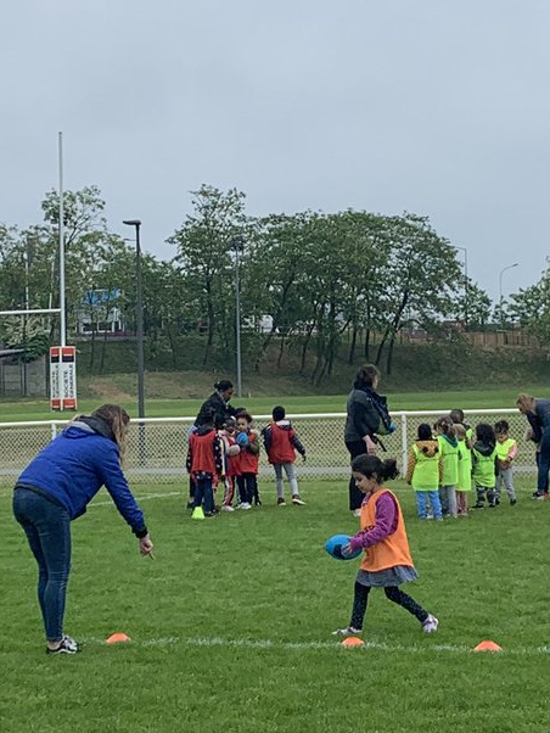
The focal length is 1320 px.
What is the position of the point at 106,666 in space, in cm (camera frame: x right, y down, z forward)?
(-109, 194, 867)

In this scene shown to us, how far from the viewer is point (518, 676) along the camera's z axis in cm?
800

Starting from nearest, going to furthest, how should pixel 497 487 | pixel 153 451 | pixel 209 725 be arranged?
pixel 209 725
pixel 497 487
pixel 153 451

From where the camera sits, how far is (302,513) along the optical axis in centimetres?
1835

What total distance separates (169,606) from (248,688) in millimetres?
3034

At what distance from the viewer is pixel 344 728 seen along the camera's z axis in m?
6.94

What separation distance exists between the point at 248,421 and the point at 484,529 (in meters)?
4.22

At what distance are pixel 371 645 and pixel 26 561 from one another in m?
5.88

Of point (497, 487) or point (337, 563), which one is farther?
point (497, 487)

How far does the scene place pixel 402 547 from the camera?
930cm

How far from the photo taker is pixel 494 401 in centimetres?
6173

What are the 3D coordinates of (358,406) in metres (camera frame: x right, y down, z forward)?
(1.04, 0.49, 16.53)

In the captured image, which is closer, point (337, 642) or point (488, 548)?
point (337, 642)

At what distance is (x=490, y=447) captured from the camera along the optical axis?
18.8 metres

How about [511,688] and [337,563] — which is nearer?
[511,688]

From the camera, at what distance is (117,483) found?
888cm

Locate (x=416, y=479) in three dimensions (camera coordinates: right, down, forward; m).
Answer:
(1.84, 1.46, 17.19)

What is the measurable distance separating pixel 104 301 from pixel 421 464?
206ft

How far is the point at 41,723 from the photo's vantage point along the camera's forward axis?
7.24 meters

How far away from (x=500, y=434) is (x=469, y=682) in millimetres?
11000

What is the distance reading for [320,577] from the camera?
12.3m

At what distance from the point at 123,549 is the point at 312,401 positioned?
53.9 m

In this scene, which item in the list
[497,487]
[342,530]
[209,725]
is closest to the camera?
[209,725]
